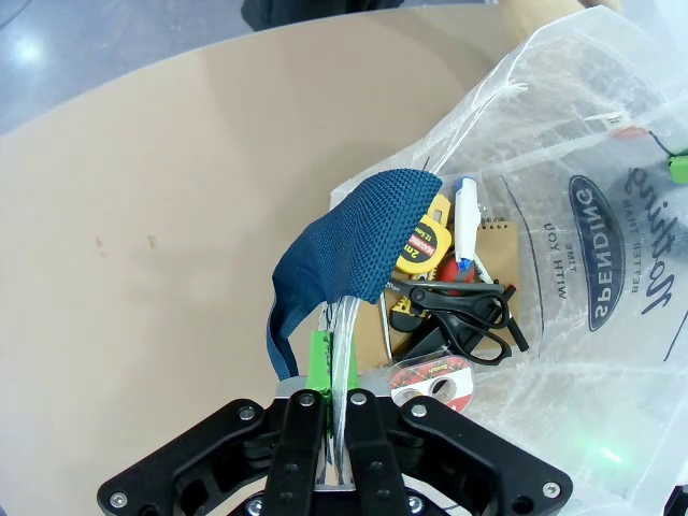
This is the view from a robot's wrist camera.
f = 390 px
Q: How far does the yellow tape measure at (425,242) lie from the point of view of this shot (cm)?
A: Depth: 32.1 cm.
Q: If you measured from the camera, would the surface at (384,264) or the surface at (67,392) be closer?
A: The surface at (384,264), it seems.
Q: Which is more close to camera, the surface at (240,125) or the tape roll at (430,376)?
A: It's the tape roll at (430,376).
